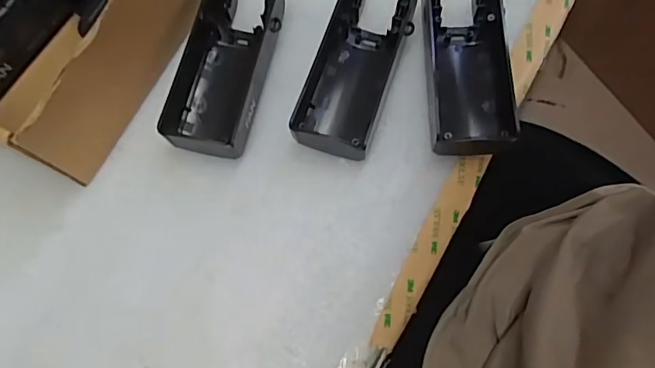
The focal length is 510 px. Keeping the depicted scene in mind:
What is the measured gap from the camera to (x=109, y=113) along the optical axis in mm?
303

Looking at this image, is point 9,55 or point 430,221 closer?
point 430,221

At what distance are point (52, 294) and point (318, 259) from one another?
148 millimetres

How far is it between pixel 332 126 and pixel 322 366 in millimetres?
133

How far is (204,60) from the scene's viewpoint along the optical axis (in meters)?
0.315

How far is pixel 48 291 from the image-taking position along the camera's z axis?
287 millimetres

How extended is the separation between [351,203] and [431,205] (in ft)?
0.148

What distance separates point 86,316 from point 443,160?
213 millimetres

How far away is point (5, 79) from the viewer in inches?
12.47

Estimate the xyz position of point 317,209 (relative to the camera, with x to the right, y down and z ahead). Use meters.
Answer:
(-0.005, 0.014, 0.289)

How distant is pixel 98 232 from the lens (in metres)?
0.293

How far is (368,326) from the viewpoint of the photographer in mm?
268

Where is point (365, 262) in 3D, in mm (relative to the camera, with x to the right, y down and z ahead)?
(21, 44, 280)

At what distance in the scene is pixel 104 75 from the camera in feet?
0.954

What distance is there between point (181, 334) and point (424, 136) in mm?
175

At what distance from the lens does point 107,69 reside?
0.953 ft

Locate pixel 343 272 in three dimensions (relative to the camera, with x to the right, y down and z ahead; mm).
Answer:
(9, 49, 279)

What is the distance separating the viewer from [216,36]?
320 millimetres

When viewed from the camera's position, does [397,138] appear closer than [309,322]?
No

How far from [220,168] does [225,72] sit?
0.061m
